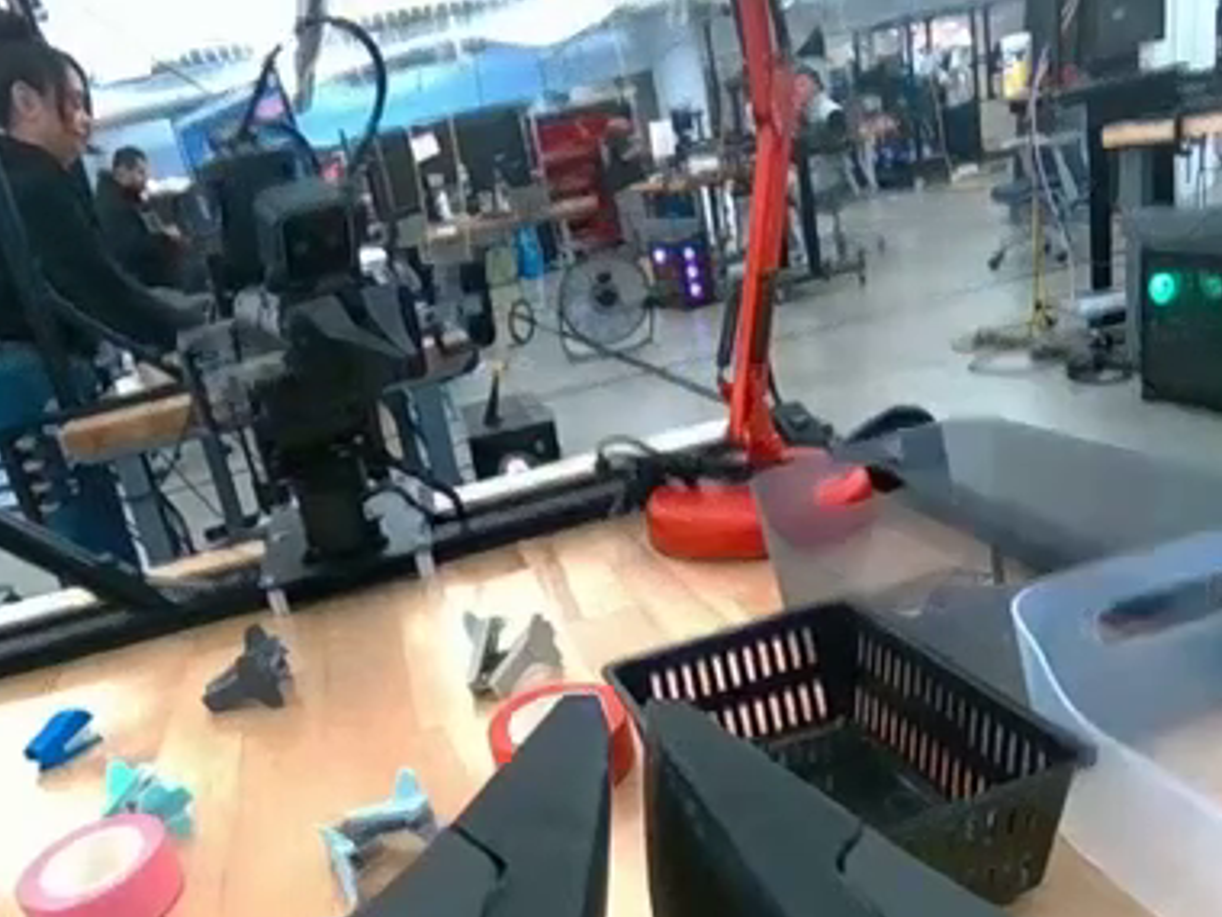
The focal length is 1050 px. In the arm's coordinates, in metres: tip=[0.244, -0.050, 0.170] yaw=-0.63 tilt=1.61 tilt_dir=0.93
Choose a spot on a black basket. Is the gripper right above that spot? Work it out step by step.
Black basket: at (882, 725)
Spot straight below the gripper: below the picture
Offset right in the picture ≈ 0.096 m
Offset up in the picture ≈ 0.283 m
Picture right, in the arm's axes = (cos(yaw), sin(yaw)) = (cos(-0.63), sin(-0.63)) = (0.808, -0.589)
Picture up, in the arm's axes = (-sin(yaw), cos(yaw)) = (0.589, 0.808)
Move = offset right × picture right + offset up × picture up = 0.096 × (0.808, -0.589) + 0.283 × (0.589, 0.808) = (0.244, 0.172) m
Target = tip + move = (0.244, -0.050) + (0.244, 0.172) = (0.488, 0.122) m
Distance to move = √(0.244² + 0.172²) = 0.299 m
Lined up (within 0.02 m)? 0.299 ≥ 0.02, so no
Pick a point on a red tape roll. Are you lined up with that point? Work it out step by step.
Red tape roll: at (98, 889)
Spot straight below the gripper: below the picture
Offset right in the picture ≈ -0.222 m
Offset up in the picture ≈ 0.252 m
Picture right, in the arm's axes = (cos(yaw), sin(yaw)) = (cos(-0.63), sin(-0.63)) = (0.808, -0.589)
Picture up, in the arm's axes = (-sin(yaw), cos(yaw)) = (0.589, 0.808)
Move = offset right × picture right + offset up × picture up = -0.222 × (0.808, -0.589) + 0.252 × (0.589, 0.808) = (-0.031, 0.334) m
Target = tip + move = (0.244, -0.050) + (-0.031, 0.334) = (0.213, 0.284) m
Distance to move = √((-0.031)² + 0.334²) = 0.335 m
Lined up (within 0.02 m)? 0.335 ≥ 0.02, so no
